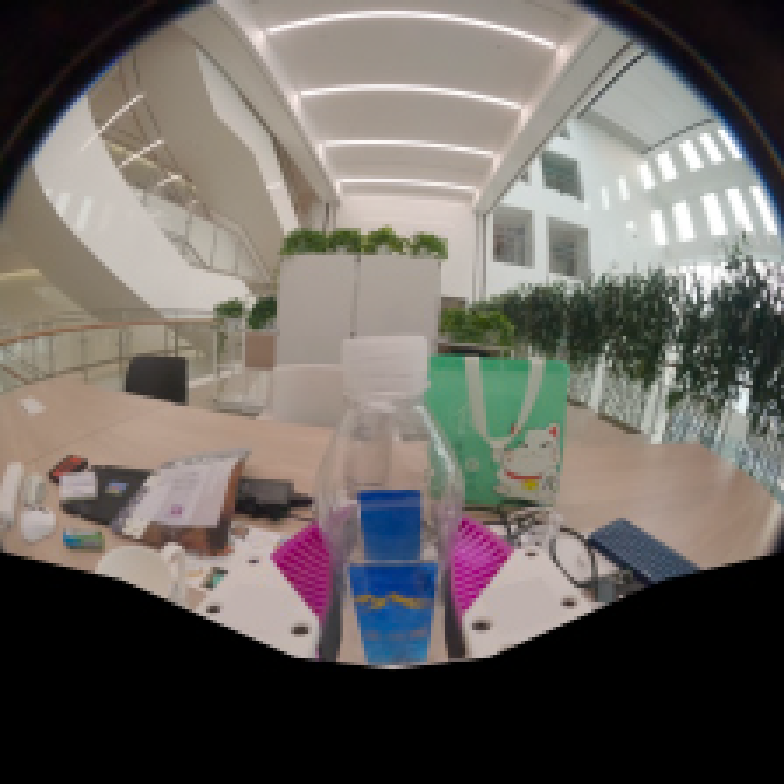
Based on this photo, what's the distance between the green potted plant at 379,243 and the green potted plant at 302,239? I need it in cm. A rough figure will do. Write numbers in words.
Seventy-five centimetres
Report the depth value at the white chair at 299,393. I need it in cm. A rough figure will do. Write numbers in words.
Ninety-four centimetres
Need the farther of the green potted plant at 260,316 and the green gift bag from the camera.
The green potted plant
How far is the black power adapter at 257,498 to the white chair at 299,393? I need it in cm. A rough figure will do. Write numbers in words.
Fifty-six centimetres
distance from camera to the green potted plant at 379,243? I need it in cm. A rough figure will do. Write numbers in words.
Two hundred sixty-seven centimetres
